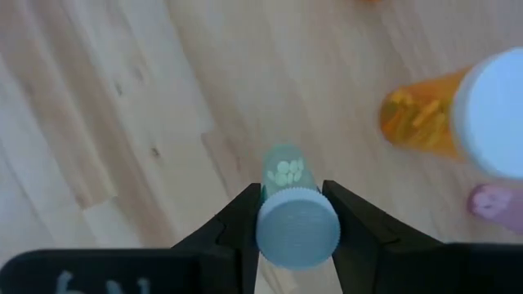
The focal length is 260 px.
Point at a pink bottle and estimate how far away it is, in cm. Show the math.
Location: (494, 200)
Edge pixels: (494, 221), (501, 187)
Size in pixels = sqrt((501 - 494)**2 + (221 - 187)**2) = 35 px
True size ~ 2.1 cm
Depth = focal length * true size / size in pixels = 260 * 2.1 / 35 = 15.6 cm
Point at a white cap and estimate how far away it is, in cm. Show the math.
Location: (487, 114)
Edge pixels: (487, 60), (487, 171)
Size in pixels = 171 - 60 = 111 px
True size ~ 3.8 cm
Depth = focal length * true size / size in pixels = 260 * 3.8 / 111 = 8.9 cm
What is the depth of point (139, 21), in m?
0.275
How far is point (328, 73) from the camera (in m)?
0.145
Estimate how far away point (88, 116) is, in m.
0.281
